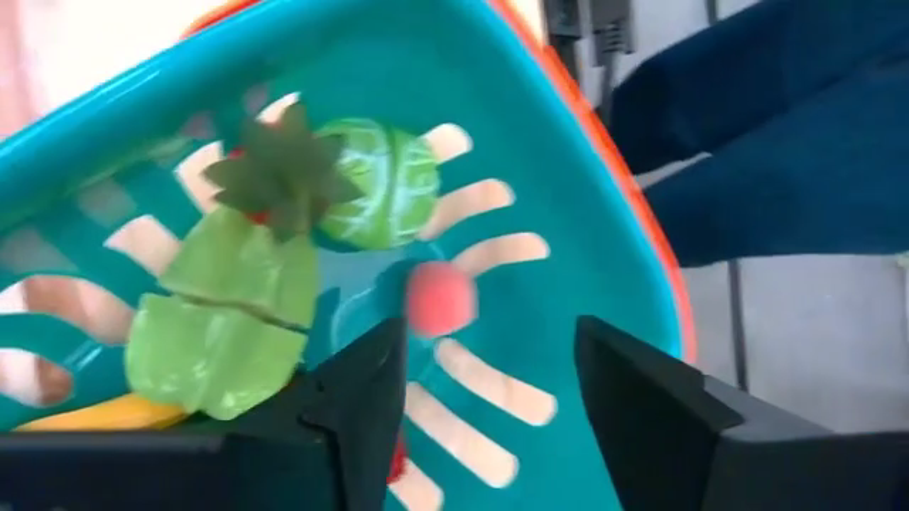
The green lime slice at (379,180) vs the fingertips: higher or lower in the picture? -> higher
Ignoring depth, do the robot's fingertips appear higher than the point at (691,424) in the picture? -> yes
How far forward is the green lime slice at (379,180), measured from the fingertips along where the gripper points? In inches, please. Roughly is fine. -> 2 inches
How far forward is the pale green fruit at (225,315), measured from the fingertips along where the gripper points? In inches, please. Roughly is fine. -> 1 inch
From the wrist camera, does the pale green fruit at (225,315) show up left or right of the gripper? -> left
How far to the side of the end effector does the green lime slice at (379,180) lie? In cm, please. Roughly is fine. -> 4 centimetres left
